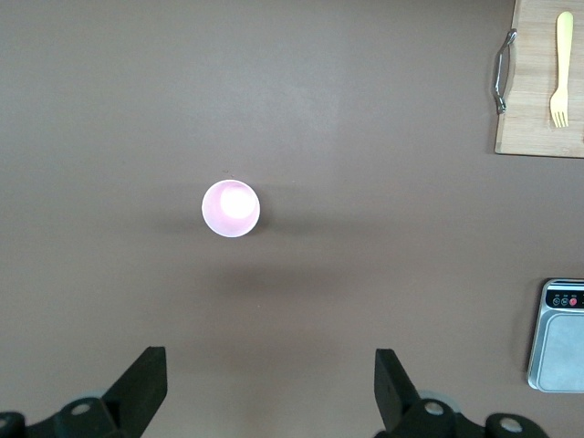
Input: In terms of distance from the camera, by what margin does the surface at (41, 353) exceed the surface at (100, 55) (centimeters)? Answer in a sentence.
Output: Depth-wise, the surface at (41, 353) exceeds the surface at (100, 55) by 8.2 cm.
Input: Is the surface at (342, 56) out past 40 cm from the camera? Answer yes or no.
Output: yes
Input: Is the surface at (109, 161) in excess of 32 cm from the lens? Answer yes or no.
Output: yes
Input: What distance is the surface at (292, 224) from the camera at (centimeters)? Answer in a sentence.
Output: The surface at (292, 224) has a depth from the camera of 55.9 cm.
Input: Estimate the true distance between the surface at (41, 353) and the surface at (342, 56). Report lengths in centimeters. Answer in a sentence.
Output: The straight-line distance between the surface at (41, 353) and the surface at (342, 56) is 67.5 cm.
